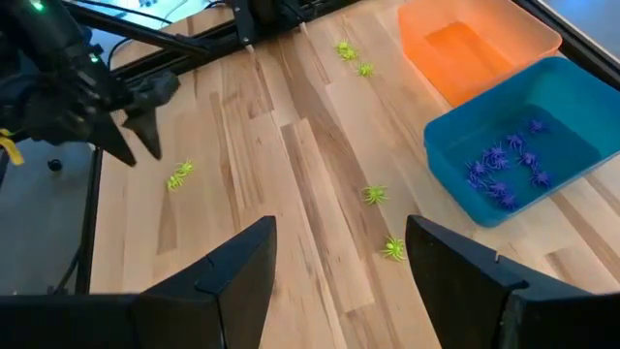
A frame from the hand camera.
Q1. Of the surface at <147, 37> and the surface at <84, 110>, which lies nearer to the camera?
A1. surface at <84, 110>

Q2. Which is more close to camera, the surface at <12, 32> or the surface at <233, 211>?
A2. surface at <12, 32>

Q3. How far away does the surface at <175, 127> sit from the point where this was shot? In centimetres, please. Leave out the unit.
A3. 53.8

